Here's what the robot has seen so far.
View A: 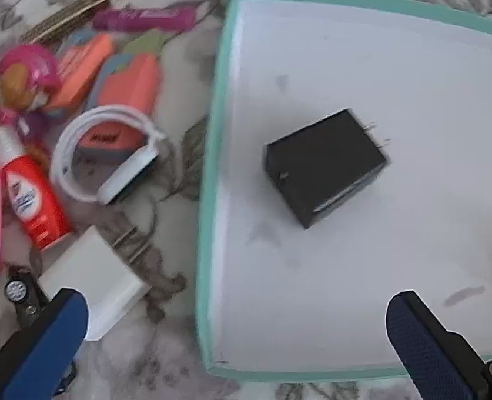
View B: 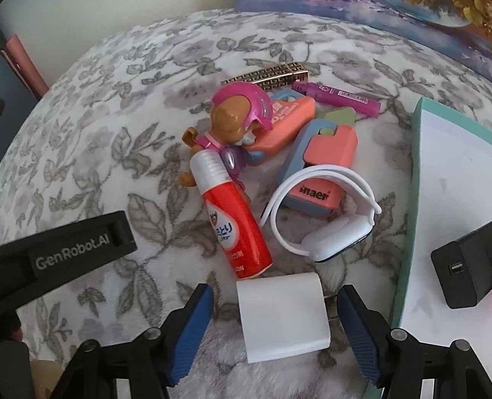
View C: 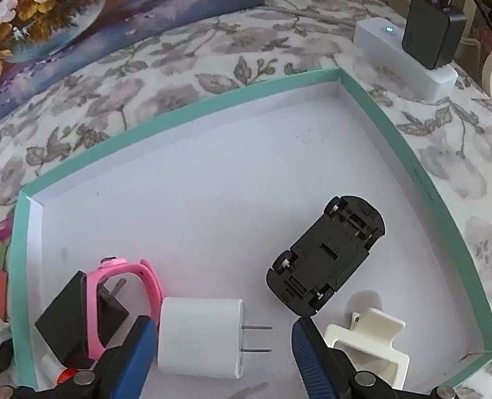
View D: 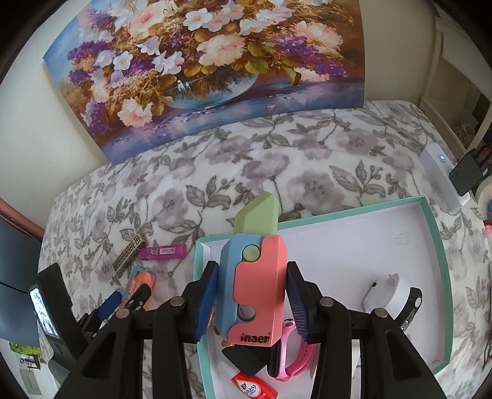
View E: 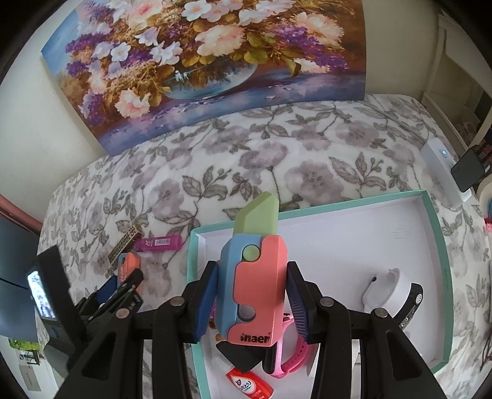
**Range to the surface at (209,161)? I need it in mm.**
279 millimeters, roughly.

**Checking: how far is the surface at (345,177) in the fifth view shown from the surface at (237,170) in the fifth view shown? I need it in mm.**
Somewhere around 150 millimeters.

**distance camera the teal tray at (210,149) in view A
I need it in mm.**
The teal tray at (210,149) in view A sits about 175 millimeters away.

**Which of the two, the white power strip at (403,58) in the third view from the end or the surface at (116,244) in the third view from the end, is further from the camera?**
The white power strip at (403,58) in the third view from the end.

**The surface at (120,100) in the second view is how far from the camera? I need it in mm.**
Around 259 millimeters.

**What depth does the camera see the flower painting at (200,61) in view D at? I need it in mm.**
It's roughly 223 millimeters from the lens.

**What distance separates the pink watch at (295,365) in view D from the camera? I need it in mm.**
The camera is 139 millimeters from the pink watch at (295,365) in view D.

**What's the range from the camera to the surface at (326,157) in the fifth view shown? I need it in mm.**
Depth: 237 millimeters.

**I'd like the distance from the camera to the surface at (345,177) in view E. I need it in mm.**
Close to 221 millimeters.

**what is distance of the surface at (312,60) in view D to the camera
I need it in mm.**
About 220 millimeters.

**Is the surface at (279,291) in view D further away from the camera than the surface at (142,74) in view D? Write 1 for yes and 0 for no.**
0

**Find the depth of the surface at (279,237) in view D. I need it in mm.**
Looks like 115 millimeters.

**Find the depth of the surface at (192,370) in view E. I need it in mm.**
Its depth is about 167 millimeters.

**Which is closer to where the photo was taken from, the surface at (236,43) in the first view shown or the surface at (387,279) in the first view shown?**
The surface at (387,279) in the first view shown, by the look of it.

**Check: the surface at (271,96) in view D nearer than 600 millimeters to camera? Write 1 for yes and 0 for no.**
1

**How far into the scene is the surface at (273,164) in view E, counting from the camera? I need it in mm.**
Somewhere near 251 millimeters.

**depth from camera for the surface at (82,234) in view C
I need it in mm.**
Estimated at 202 millimeters.

